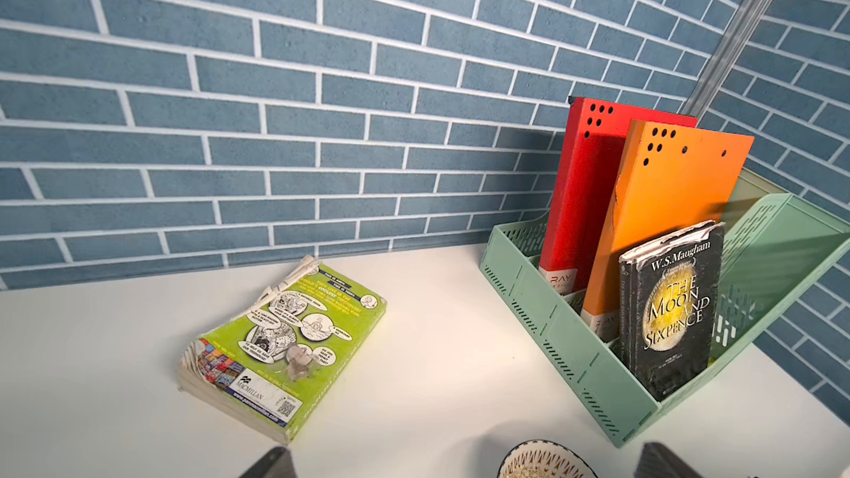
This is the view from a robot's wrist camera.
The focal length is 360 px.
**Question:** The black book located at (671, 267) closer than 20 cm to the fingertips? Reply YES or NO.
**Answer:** NO.

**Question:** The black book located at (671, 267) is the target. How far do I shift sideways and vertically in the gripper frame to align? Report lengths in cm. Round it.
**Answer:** Right 24 cm, down 12 cm.

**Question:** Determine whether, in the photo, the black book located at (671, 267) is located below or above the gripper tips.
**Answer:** Above.

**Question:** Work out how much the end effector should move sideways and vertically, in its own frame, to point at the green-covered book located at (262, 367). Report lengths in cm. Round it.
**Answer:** Left 20 cm, down 17 cm.

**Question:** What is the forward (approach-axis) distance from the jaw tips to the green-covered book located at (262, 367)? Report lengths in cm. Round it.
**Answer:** Roughly 20 cm.

